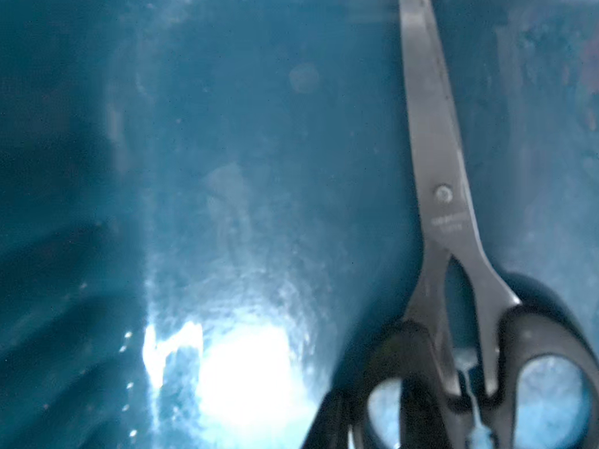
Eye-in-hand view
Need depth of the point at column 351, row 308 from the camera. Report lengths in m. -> Somewhere near 0.092 m.
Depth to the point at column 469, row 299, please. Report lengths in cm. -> 8.7 cm.
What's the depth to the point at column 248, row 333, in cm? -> Depth: 9.8 cm.
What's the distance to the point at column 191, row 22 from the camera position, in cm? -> It's roughly 7.2 cm from the lens.
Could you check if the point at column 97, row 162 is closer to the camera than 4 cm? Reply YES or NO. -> NO
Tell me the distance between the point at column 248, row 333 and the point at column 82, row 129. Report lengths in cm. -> 5.5 cm
